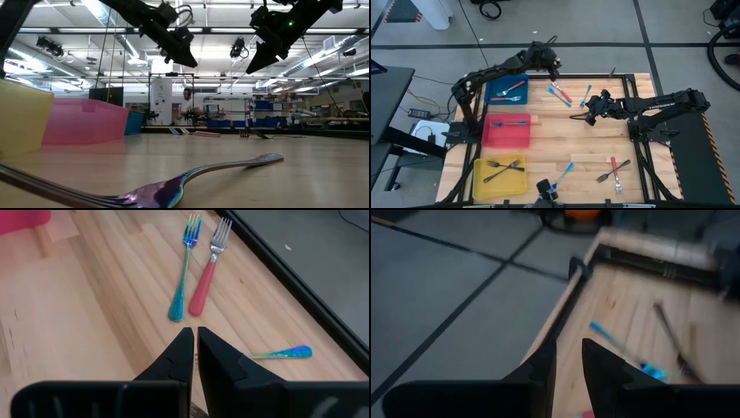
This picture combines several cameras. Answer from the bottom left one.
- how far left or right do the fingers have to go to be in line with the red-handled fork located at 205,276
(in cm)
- 3.3 cm right
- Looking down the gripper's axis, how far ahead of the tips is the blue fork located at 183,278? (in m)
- 0.222 m
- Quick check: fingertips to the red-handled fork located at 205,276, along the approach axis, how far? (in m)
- 0.230 m
